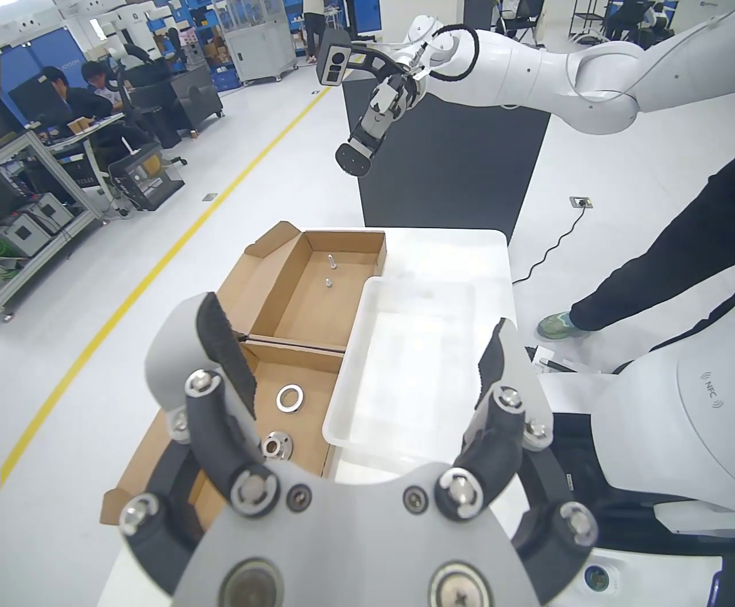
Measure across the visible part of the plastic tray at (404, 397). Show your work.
Physical span ≈ 32.2 cm
Edge pixels: (382, 469), (438, 282)
Span in pixels = √((438 - 382)² + (469 - 282)²) = 195 px
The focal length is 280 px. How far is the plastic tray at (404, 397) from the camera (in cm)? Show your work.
Depth = focal length · physical span / span in pixels = 280 · 32.2 / 195 = 46.2 cm
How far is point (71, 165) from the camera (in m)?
2.28
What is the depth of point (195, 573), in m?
0.05
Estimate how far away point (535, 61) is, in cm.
38.6
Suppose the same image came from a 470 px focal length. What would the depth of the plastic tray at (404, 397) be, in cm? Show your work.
Depth = focal length · physical span / span in pixels = 470 · 32.2 / 195 = 77.6 cm
